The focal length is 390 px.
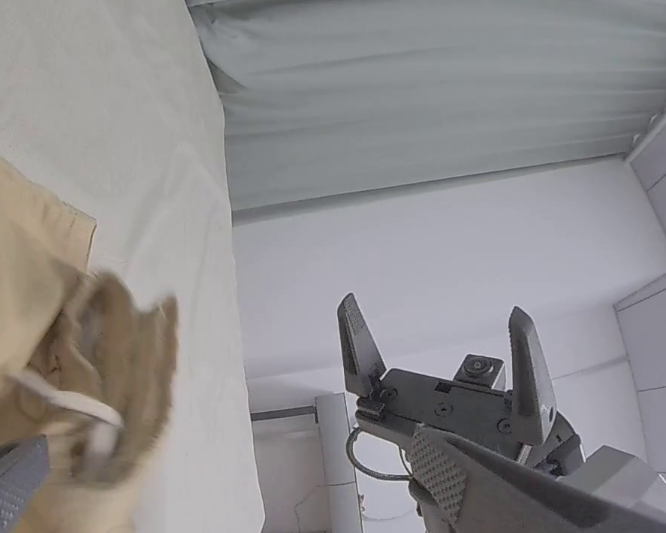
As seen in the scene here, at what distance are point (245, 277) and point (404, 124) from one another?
1090 millimetres

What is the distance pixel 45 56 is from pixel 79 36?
8.6cm

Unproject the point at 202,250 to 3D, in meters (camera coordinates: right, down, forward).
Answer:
(-0.242, -0.029, 0.700)

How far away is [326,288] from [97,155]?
1766 mm

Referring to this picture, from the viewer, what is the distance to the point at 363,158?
6.114 ft

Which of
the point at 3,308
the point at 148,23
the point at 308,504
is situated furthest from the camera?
the point at 308,504

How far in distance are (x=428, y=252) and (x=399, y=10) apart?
1.245m

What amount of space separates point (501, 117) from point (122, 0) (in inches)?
70.57

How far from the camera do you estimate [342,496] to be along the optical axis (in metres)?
2.043

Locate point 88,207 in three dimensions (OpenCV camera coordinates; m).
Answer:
(-0.200, -0.049, 0.279)

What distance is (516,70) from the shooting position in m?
1.518

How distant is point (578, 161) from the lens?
2335 millimetres

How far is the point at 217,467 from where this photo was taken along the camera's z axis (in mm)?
572

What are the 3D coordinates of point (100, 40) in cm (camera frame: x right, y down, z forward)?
(-24.2, -25.2, 33.4)

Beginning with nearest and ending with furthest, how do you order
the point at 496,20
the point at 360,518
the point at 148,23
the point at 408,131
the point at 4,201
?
1. the point at 4,201
2. the point at 148,23
3. the point at 496,20
4. the point at 408,131
5. the point at 360,518

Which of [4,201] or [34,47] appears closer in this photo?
[4,201]

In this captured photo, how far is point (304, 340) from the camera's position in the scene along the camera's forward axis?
197.4 cm

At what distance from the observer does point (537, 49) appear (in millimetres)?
1426

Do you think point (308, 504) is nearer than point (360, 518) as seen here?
No

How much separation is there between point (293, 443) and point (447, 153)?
1924 mm

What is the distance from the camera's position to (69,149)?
0.257 meters

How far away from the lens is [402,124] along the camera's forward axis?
1.702m

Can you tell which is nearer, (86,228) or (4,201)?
(4,201)
